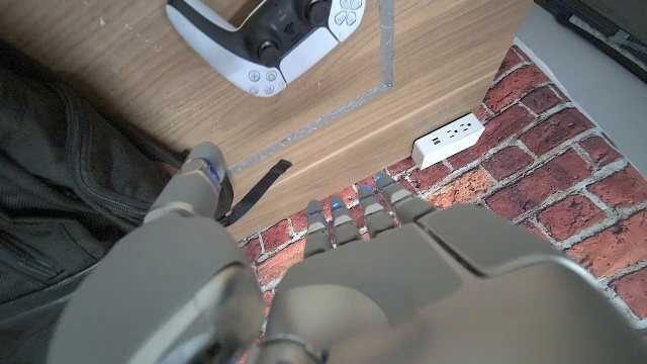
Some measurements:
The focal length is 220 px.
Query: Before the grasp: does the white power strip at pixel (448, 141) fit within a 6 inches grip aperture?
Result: yes
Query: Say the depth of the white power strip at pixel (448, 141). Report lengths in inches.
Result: around 20.0 inches
